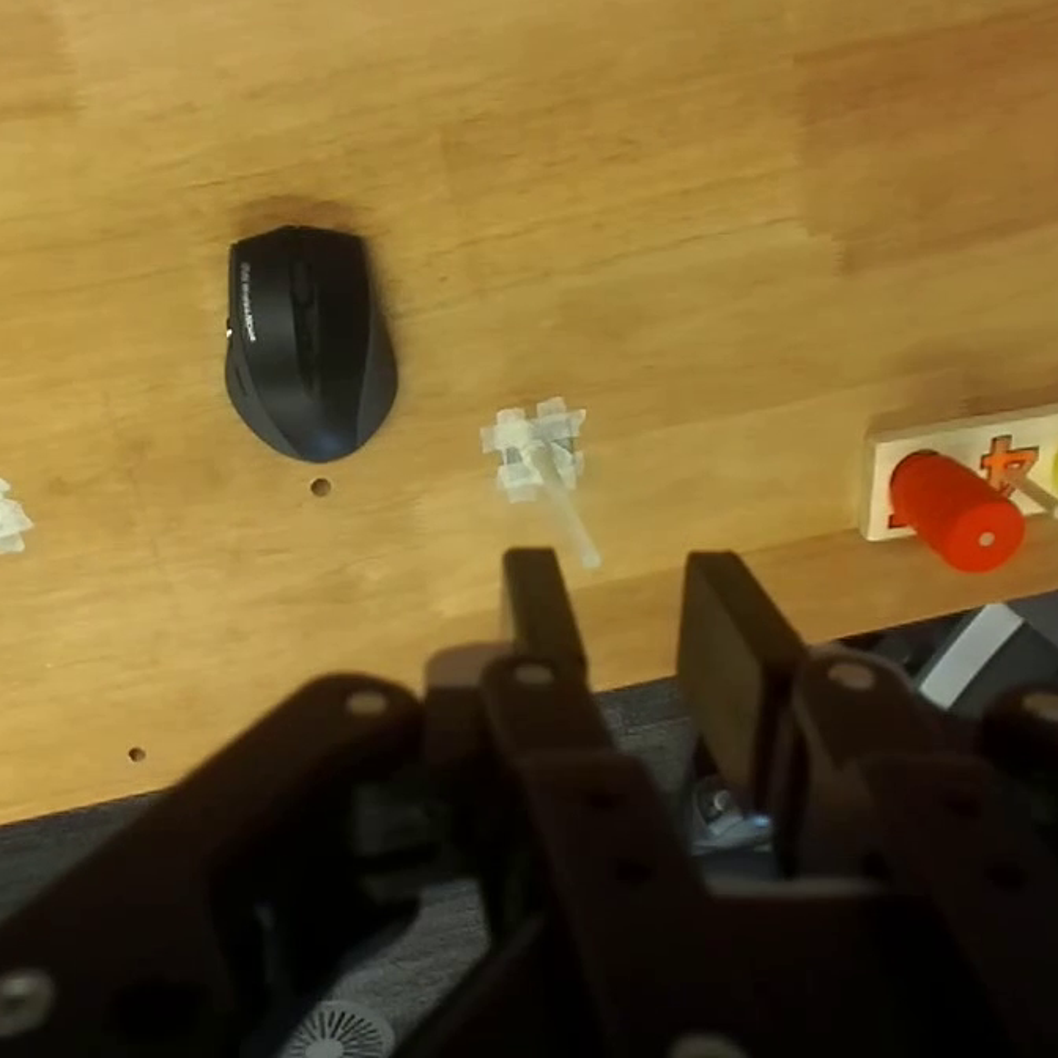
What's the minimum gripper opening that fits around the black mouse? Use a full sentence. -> A grasp on the black mouse requires a jaw opening of about 6.7 centimetres.
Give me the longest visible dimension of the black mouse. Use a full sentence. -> Along its longest axis, the black mouse measures 9.5 centimetres.
